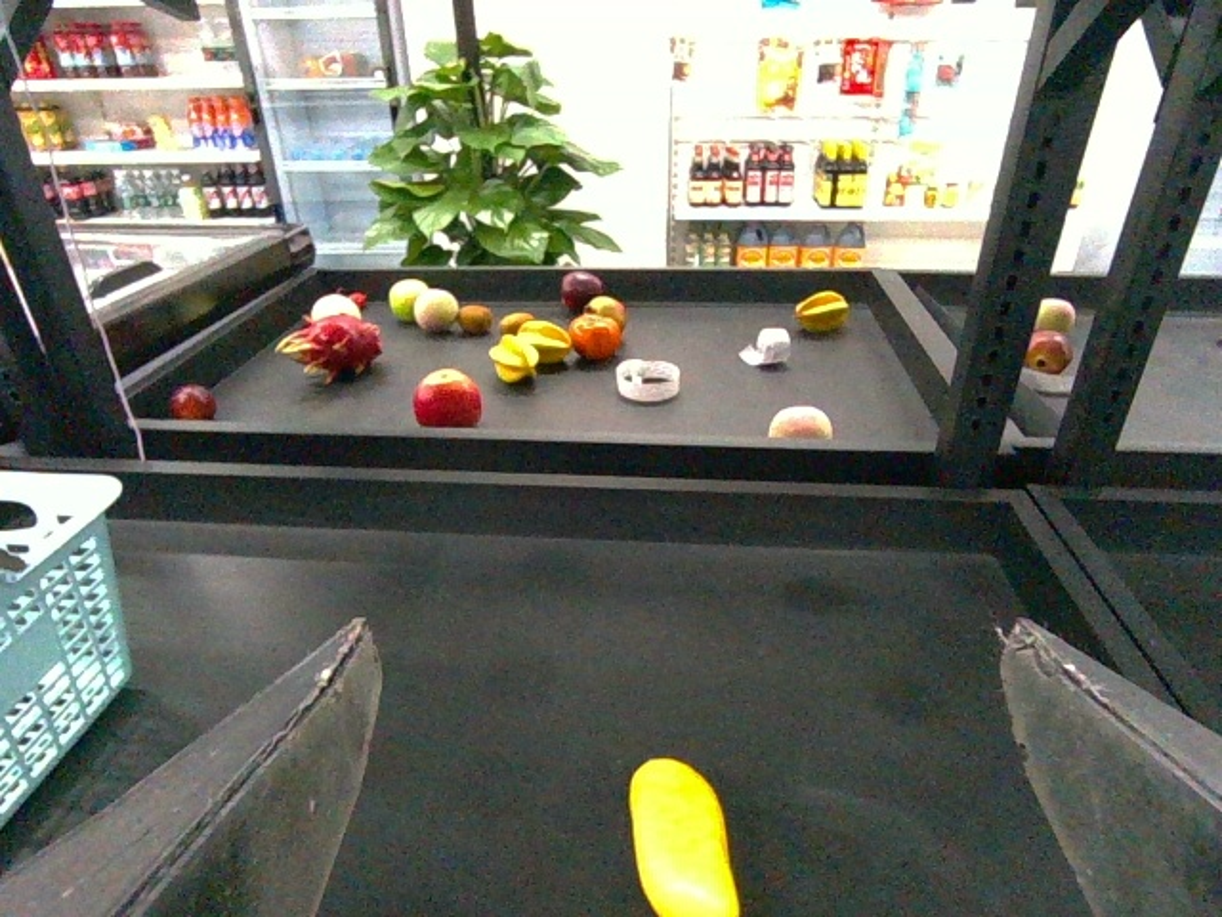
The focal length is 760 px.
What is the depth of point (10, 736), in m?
0.522
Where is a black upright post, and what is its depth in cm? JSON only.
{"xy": [1012, 230], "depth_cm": 68.0}
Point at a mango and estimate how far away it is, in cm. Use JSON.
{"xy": [682, 837], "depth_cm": 48.7}
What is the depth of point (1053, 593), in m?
0.692
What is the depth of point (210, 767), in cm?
7.1
